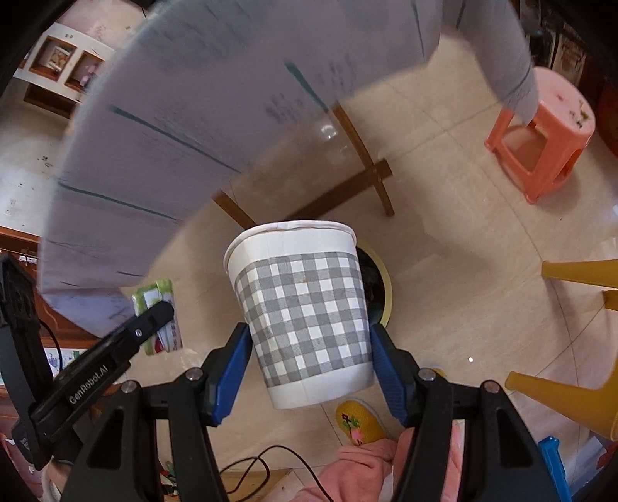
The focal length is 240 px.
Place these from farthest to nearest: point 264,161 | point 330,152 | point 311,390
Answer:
point 264,161
point 330,152
point 311,390

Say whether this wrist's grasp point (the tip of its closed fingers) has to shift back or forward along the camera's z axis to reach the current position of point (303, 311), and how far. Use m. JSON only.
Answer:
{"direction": "back", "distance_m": 0.029}

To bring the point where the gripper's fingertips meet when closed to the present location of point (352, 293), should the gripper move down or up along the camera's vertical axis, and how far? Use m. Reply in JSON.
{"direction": "up", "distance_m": 0.024}

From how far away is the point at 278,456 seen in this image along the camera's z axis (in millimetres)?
664

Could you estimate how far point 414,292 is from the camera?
1.903ft

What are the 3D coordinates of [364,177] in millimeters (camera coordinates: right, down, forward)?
(130, -210, 523)

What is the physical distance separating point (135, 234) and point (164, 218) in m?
0.042

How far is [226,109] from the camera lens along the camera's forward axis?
14.0 cm

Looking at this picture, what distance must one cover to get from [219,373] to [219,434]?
1.071m

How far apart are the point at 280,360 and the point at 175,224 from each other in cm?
21.4

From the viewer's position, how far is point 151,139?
131 mm

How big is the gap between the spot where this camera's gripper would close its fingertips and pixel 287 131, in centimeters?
16.9

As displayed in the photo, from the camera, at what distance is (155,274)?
1.133m

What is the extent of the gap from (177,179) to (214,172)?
0.036m

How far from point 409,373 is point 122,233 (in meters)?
0.281

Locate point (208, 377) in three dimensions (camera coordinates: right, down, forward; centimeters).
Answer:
(-3.6, 4.0, 7.2)

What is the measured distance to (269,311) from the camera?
100 mm

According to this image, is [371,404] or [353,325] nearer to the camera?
[353,325]

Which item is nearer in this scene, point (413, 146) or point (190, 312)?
point (413, 146)

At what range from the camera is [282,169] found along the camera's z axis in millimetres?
832

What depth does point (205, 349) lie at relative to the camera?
2.875 feet

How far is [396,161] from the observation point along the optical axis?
2.136 feet

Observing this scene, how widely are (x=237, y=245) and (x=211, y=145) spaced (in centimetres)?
11.3

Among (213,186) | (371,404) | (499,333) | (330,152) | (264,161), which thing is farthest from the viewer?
(264,161)

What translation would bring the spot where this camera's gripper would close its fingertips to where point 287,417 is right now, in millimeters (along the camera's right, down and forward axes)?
(-75, 475, 548)

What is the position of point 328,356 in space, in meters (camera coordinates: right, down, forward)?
(0.008, 0.038, 0.093)
